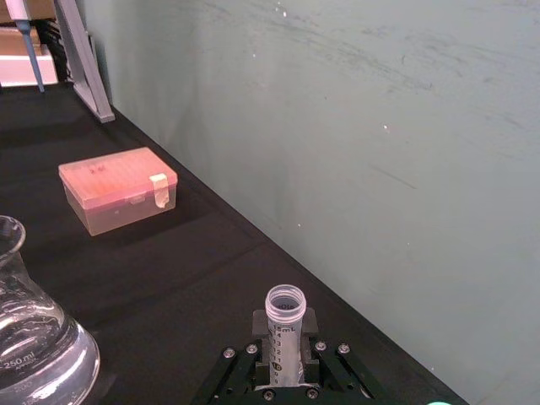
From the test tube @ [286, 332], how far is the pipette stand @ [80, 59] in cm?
roughly 59.2 centimetres
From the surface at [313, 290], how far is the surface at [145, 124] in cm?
roughly 125.0 centimetres
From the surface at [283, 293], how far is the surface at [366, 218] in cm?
roughly 63.7 centimetres
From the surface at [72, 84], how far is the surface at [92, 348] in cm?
roughly 65.1 centimetres
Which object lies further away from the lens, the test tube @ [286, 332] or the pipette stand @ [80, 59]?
the pipette stand
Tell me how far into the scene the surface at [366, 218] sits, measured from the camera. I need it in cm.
roughly 75.0 centimetres
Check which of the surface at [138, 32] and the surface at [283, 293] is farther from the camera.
the surface at [138, 32]
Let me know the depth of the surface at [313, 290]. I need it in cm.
roughly 37.8 centimetres
